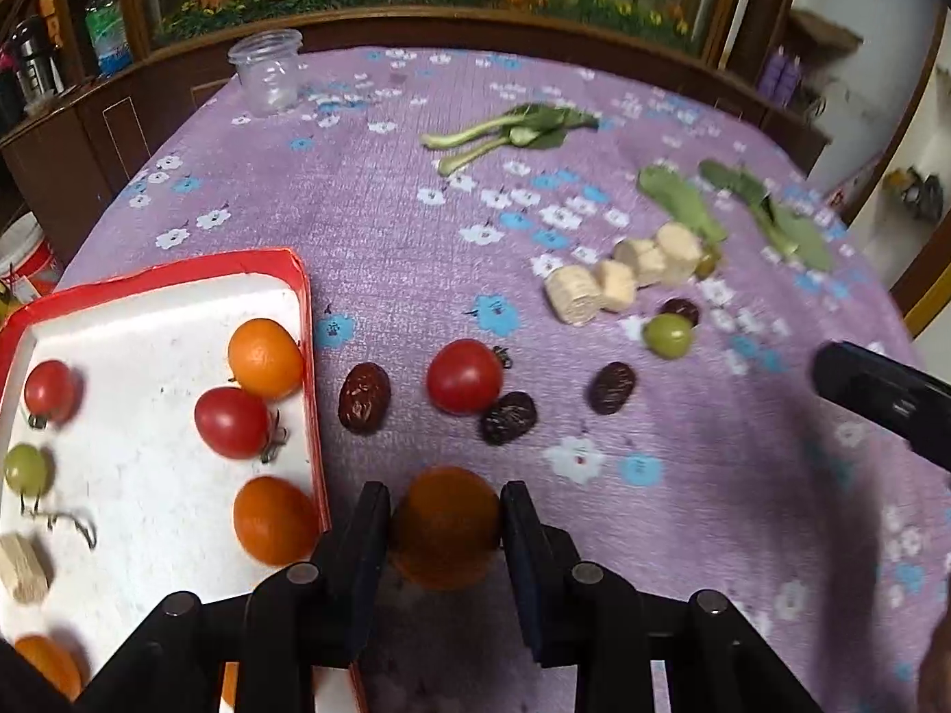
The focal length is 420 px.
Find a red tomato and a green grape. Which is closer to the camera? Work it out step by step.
Red tomato: pixel (462, 375), depth ≈ 17.1 cm
Green grape: pixel (667, 334), depth ≈ 20.1 cm
Compare the depths: 17.1 < 20.1
Closer: red tomato
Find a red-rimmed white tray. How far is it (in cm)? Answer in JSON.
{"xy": [141, 346], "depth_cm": 18.6}
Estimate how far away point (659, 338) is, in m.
0.20
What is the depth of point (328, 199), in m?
0.27
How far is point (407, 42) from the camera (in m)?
0.88
